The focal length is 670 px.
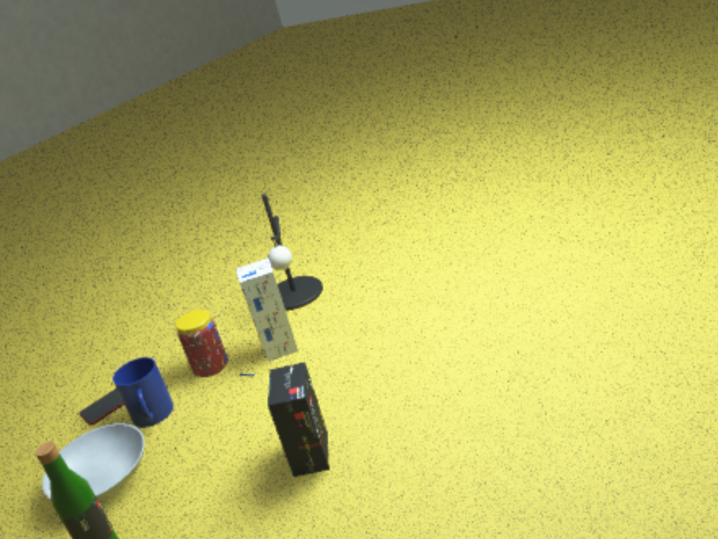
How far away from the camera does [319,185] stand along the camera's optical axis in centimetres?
232.6

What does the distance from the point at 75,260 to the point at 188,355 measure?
1.033 metres

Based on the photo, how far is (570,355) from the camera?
1270 mm

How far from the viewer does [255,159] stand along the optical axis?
9.075 ft

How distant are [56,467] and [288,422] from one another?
1.174 ft

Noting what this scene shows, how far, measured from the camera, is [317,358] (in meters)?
1.431

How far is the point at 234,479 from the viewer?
1.170 meters

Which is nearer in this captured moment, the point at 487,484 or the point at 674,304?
the point at 487,484

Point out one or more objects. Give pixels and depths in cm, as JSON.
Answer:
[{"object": "jar", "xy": [201, 343], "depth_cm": 141.2}, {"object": "box", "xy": [266, 309], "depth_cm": 140.4}, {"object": "mug", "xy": [144, 394], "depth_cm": 131.5}, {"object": "bottle", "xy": [79, 510], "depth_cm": 100.4}]

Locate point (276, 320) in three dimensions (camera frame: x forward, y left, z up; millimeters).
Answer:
(1422, 176, -109)

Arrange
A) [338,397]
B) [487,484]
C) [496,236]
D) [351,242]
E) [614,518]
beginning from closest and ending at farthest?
1. [614,518]
2. [487,484]
3. [338,397]
4. [496,236]
5. [351,242]

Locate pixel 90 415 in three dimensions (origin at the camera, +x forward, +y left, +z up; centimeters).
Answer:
(141.2, 57.8, -31.5)

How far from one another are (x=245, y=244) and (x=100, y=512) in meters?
1.095

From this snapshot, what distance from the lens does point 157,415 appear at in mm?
1345

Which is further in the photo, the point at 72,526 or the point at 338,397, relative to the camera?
the point at 338,397

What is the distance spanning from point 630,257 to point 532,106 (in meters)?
1.161

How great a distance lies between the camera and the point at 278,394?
3.573 ft

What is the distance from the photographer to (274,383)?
1.118 m
